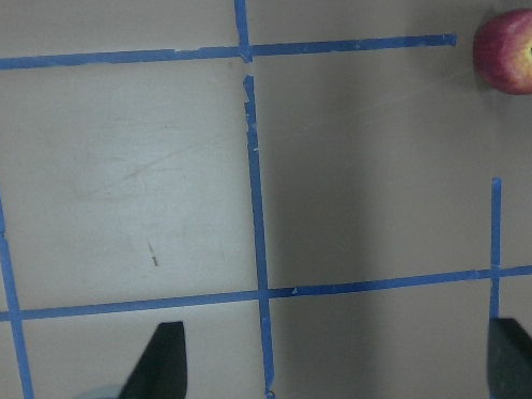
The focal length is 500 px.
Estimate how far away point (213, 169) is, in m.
0.469
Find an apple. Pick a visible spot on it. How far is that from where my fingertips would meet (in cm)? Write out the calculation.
Where the fingertips would meet: at (333, 330), depth ≈ 16.0 cm
Apple: at (523, 44), depth ≈ 41.1 cm
Ahead = object depth - fingertip depth = 41.1 - 16.0 = 25.1 cm
Right of the fingertips ≈ 17.7 cm
Down from the fingertips ≈ -14.7 cm
Straight-line distance = √(ahead² + right² + down²) = √(25.1² + 17.7² + (-14.7)²) = 34.0 cm
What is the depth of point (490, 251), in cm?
50.9
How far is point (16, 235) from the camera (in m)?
0.464
